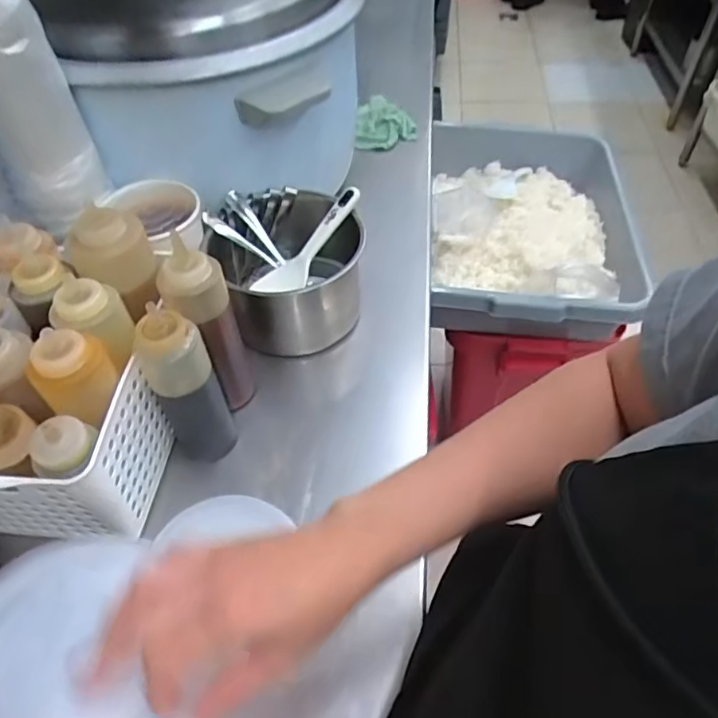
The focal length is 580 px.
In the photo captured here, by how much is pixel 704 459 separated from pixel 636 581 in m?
0.047

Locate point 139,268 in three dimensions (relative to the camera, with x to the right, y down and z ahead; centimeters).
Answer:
(-20.0, -8.2, 52.2)

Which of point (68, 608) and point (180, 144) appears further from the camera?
point (180, 144)

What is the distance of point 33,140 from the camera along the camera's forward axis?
54.0cm

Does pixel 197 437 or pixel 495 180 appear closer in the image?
pixel 197 437

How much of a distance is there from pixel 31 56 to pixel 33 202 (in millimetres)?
147

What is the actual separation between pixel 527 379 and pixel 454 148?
52.4cm

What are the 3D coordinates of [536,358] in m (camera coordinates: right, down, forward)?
(0.321, -0.002, 1.044)

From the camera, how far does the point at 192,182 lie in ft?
3.316

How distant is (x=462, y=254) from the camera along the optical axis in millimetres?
1045

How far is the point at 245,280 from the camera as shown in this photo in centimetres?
72.0

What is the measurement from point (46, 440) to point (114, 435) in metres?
0.056

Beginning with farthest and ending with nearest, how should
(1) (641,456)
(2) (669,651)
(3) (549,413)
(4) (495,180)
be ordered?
1. (4) (495,180)
2. (3) (549,413)
3. (1) (641,456)
4. (2) (669,651)

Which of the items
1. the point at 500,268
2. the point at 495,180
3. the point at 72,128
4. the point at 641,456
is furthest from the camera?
the point at 495,180

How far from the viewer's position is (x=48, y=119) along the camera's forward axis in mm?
532

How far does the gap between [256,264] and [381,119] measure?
0.399 m

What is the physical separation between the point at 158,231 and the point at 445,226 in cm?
58.6

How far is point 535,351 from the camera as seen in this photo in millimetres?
1031

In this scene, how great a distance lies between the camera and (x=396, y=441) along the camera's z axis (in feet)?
4.249

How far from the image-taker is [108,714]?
28.2 cm

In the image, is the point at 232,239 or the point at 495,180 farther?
the point at 495,180

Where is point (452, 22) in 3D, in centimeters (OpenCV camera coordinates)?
(38.8, -140.2, 240.4)

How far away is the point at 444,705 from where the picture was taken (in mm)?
325
